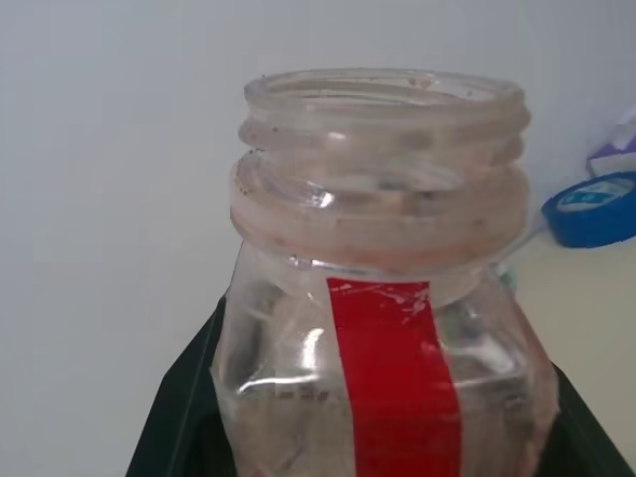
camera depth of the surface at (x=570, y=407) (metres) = 0.07
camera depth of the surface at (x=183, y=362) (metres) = 0.07
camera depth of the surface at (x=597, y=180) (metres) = 0.57
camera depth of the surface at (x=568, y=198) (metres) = 0.56
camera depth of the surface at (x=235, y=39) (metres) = 0.46
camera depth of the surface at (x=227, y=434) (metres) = 0.06
